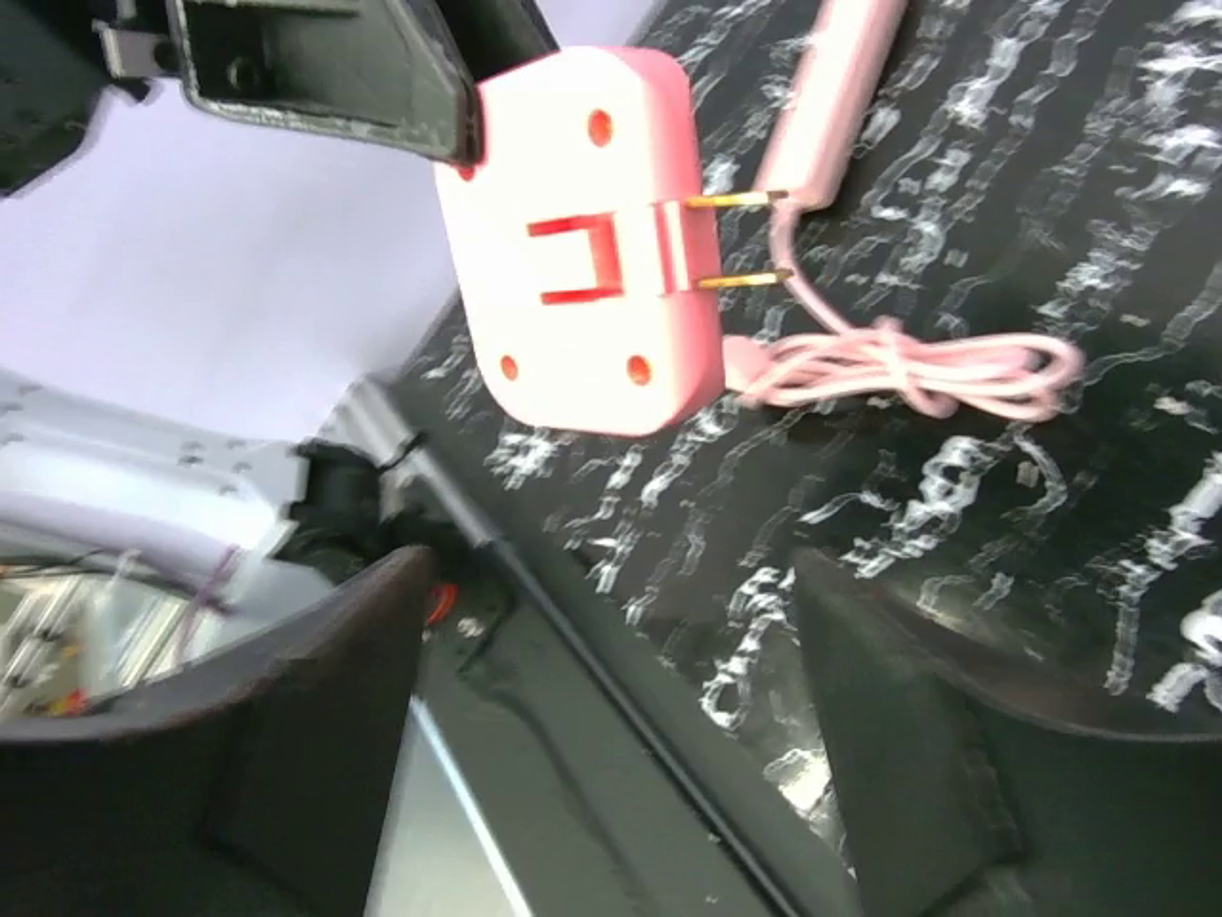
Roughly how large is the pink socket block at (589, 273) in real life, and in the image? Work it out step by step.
True size ~ 6.5 cm
Edge pixels: (548, 56), (620, 435)
Size in pixels = sqrt((620 - 548)**2 + (435 - 56)**2) = 386 px
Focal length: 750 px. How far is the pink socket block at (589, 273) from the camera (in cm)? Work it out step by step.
Distance from the camera = focal length * true size / size in pixels = 750 * 6.5 / 386 = 12.6 cm
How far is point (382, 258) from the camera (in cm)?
77.8
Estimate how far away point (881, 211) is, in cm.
47.2
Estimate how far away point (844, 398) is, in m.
0.44
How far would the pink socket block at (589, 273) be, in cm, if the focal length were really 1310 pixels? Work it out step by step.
Distance from the camera = focal length * true size / size in pixels = 1310 * 6.5 / 386 = 22.1 cm
